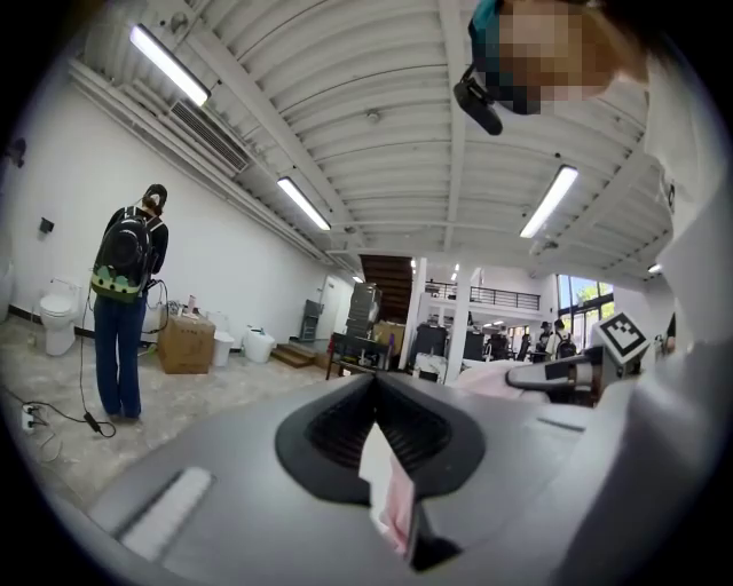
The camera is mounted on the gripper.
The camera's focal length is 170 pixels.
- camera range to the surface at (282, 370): 257 cm
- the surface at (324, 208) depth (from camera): 274 cm
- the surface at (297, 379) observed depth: 240 cm
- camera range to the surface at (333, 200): 233 cm
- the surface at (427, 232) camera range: 290 cm
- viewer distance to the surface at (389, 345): 265 cm
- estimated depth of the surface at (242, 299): 266 cm
